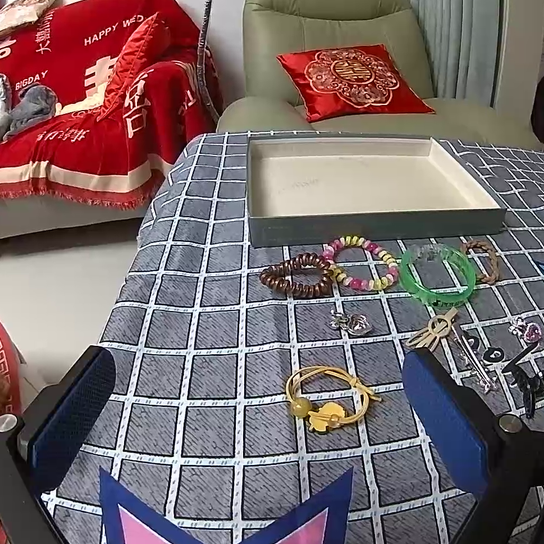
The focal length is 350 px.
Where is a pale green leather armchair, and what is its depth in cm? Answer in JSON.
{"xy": [305, 6], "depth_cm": 110.8}
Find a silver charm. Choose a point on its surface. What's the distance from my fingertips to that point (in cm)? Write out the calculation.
Where the fingertips would meet: pixel (257, 340), depth ~ 13.1 cm
Silver charm: pixel (355, 325), depth ~ 25.3 cm
Forward = object depth - fingertip depth = 25.3 - 13.1 = 12.2 cm
Right of the fingertips ~ 7.4 cm
Down from the fingertips ~ 2.3 cm
Total distance = sqrt(forward**2 + right**2 + down**2) = sqrt(12.2**2 + 7.4**2 + 2.3**2) = 14.5 cm
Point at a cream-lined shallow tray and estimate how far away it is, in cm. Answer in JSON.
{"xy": [311, 188], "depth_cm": 41.5}
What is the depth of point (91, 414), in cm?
8.4
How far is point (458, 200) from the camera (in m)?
0.388
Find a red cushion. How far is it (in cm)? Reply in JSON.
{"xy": [359, 80], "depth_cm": 96.4}
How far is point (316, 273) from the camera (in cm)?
30.5
